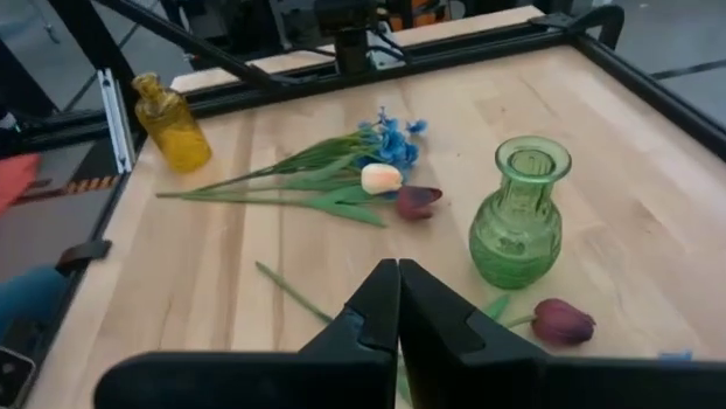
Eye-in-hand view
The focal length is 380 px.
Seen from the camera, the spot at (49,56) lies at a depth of 337.2 centimetres.
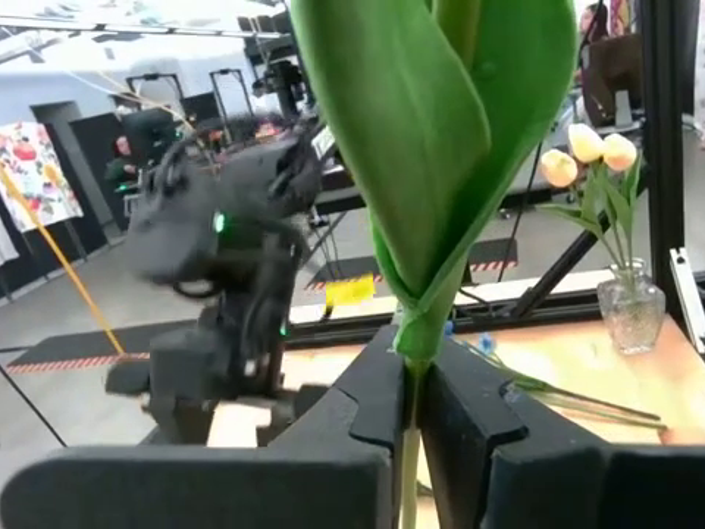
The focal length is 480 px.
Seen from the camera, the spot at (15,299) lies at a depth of 521.5 centimetres.
